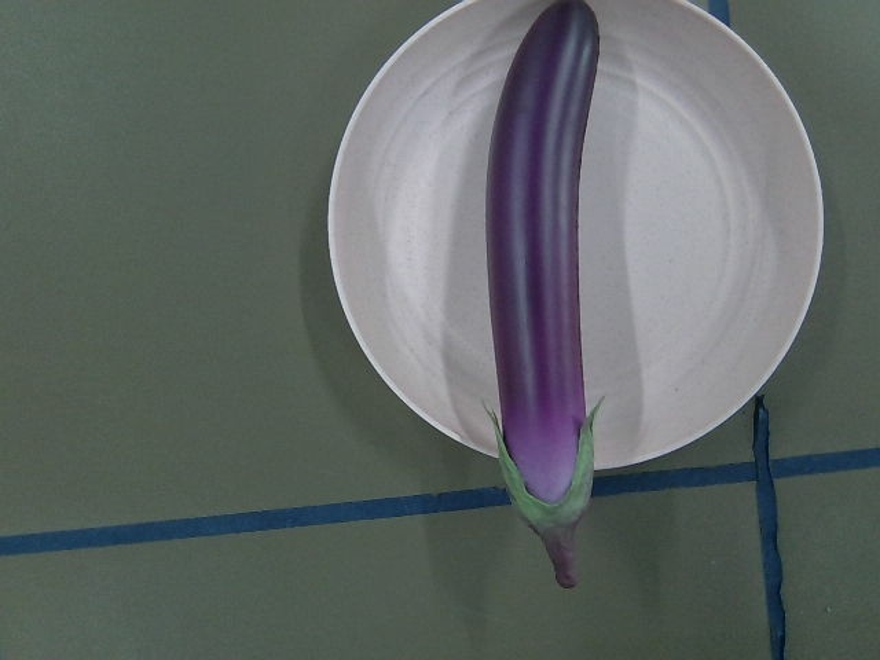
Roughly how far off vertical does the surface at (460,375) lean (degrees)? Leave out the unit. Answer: 64
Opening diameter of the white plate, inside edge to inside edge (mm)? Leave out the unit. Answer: 218
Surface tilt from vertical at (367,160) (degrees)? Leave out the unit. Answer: 48
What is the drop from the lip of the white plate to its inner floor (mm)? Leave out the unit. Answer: 26
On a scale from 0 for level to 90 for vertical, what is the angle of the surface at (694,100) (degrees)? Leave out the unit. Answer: 24
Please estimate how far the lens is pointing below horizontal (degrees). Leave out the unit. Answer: 89
